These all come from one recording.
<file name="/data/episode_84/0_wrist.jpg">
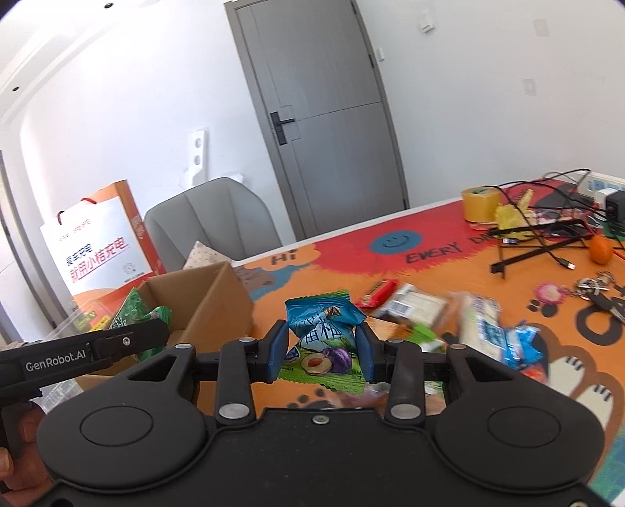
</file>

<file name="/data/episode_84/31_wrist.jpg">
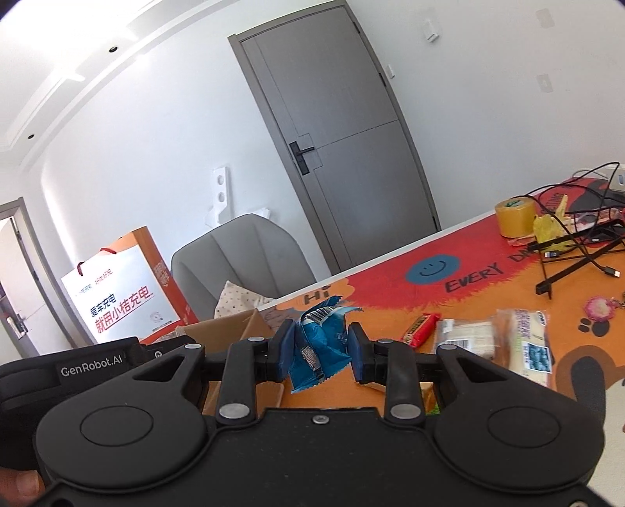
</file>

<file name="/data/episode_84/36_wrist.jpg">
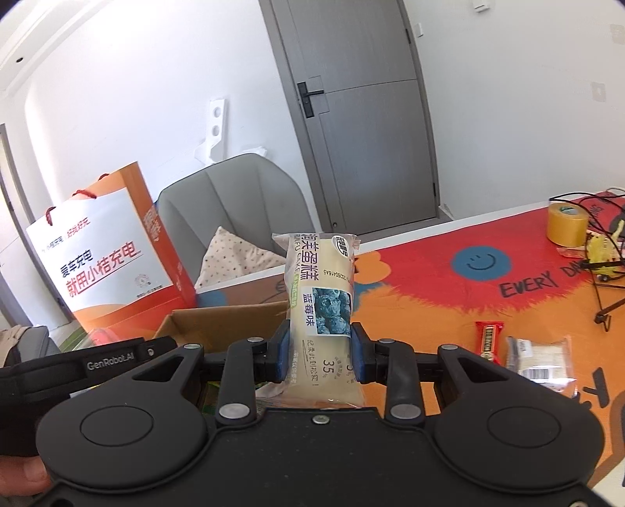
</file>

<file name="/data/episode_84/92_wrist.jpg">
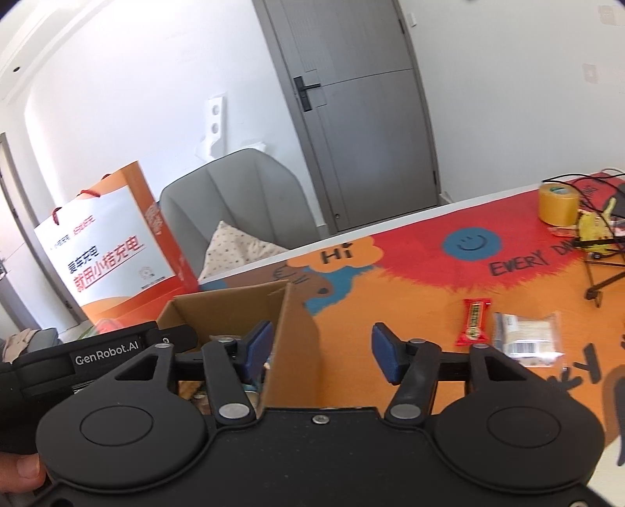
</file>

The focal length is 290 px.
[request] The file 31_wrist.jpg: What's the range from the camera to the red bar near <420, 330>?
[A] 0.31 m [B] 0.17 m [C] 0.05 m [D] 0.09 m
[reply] A
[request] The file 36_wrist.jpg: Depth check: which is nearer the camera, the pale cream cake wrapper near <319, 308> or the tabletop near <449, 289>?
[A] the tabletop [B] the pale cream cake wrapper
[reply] B
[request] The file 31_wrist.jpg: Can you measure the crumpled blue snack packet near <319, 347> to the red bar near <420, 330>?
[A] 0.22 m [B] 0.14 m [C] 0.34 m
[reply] A
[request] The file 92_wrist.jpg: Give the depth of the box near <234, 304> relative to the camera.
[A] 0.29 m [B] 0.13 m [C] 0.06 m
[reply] A
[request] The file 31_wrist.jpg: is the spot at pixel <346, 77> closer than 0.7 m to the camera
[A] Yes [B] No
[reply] B
